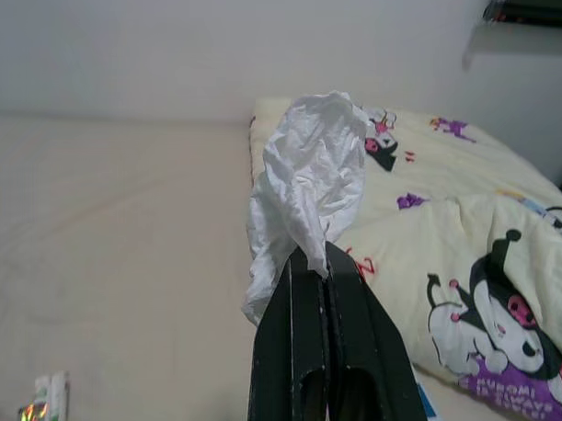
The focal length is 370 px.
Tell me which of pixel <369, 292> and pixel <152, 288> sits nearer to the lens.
pixel <369, 292>
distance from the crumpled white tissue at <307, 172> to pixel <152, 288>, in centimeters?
roughly 50.6cm
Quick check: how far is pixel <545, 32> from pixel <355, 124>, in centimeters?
roughly 117.1cm
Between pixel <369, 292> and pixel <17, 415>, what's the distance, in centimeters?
roughly 48.6cm
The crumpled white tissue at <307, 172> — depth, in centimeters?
roughly 11.7cm
